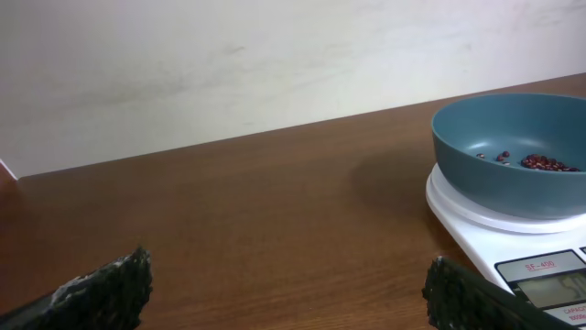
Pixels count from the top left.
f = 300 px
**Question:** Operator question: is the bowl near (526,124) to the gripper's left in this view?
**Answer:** no

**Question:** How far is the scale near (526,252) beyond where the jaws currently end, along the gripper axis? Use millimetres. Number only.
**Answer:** 125

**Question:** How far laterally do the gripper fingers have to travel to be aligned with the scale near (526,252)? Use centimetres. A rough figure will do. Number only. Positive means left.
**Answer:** -20

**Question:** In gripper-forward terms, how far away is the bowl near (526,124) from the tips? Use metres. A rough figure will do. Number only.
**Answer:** 0.26

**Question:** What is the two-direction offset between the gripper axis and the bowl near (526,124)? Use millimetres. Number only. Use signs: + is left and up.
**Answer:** -271, -35

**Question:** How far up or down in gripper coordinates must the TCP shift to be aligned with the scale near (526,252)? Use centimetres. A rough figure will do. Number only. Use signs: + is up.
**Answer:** -11

